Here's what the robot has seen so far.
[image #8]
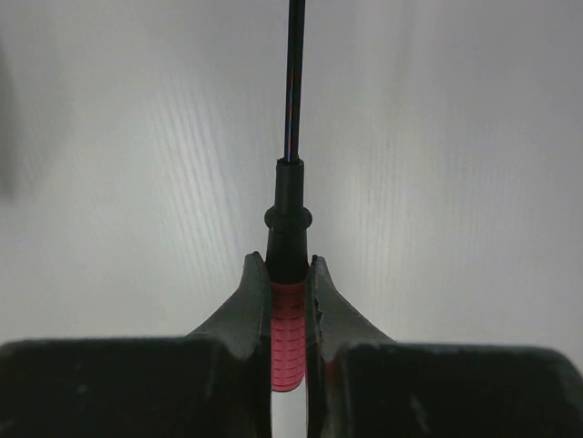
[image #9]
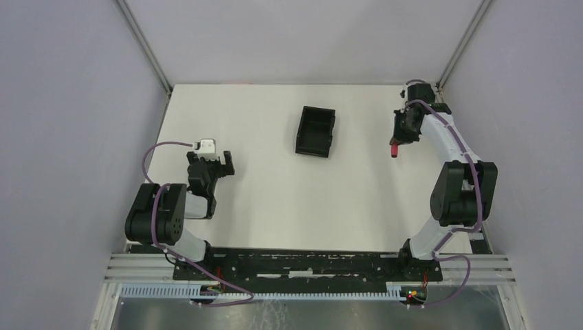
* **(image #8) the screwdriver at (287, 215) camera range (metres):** 0.125
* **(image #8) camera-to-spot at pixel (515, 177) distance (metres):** 0.235
